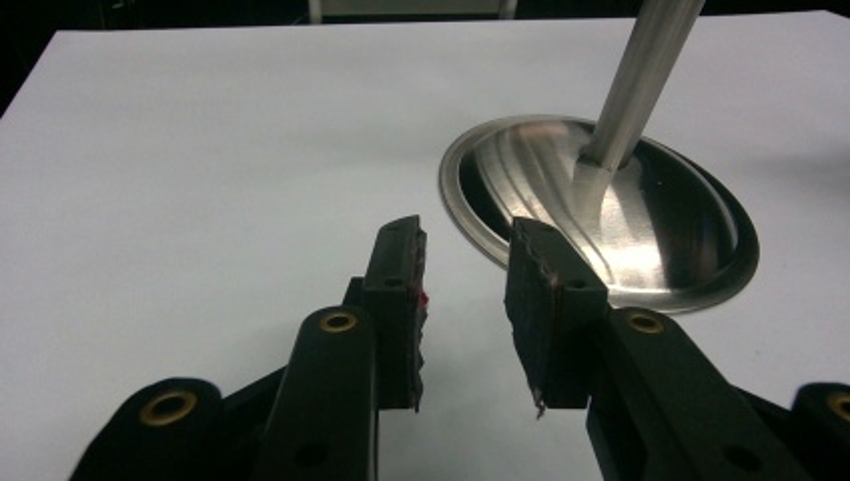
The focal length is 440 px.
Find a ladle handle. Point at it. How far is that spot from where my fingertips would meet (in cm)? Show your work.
Where the fingertips would meet: at (463, 248), depth ~ 11.2 cm
Ladle handle: at (630, 95), depth ~ 16.7 cm
Ahead = object depth - fingertip depth = 16.7 - 11.2 = 5.5 cm
Right of the fingertips ~ 7.0 cm
Down from the fingertips ~ -5.8 cm
Total distance = sqrt(ahead**2 + right**2 + down**2) = sqrt(5.5**2 + 7.0**2 + (-5.8)**2) = 10.6 cm
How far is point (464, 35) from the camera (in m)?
0.362
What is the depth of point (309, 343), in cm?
6.6
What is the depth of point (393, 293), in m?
0.075
